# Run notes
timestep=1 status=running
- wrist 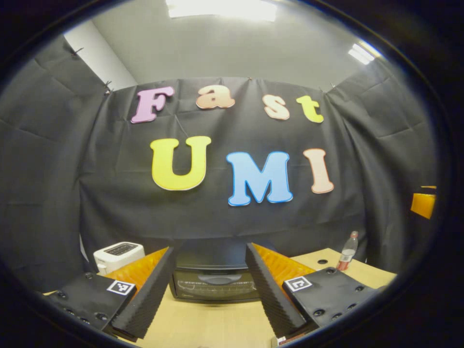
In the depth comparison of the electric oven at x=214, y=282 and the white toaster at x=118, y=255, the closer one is the electric oven.
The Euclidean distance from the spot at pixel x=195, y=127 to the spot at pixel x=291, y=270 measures 96.1 cm.
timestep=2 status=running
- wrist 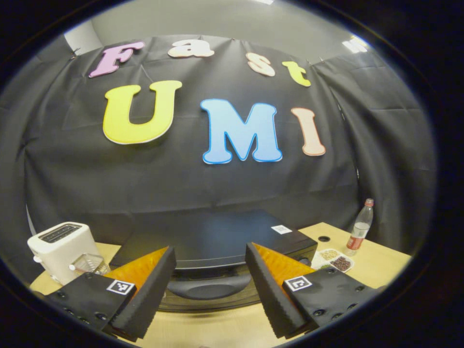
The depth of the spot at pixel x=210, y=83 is 62.2 cm.
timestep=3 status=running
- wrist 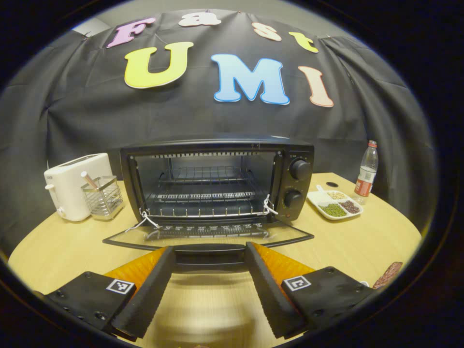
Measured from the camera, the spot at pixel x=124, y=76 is 45.0 cm away.
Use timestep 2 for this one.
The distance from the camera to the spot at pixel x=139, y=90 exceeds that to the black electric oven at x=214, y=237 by 22.9 cm.
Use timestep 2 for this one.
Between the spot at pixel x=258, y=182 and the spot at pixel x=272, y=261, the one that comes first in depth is the spot at pixel x=272, y=261.
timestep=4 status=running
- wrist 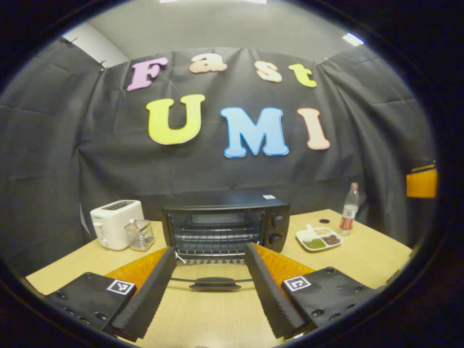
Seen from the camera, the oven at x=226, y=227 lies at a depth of 61.4 cm.
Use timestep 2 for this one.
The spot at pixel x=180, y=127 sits 56.4 cm from the camera.
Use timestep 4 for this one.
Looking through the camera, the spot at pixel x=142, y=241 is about 45.1 cm away.
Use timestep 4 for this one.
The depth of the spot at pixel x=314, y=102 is 90.6 cm.
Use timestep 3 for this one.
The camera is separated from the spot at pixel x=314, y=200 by 43.2 cm.
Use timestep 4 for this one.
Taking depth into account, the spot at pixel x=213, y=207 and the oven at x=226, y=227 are 25.2 cm apart.
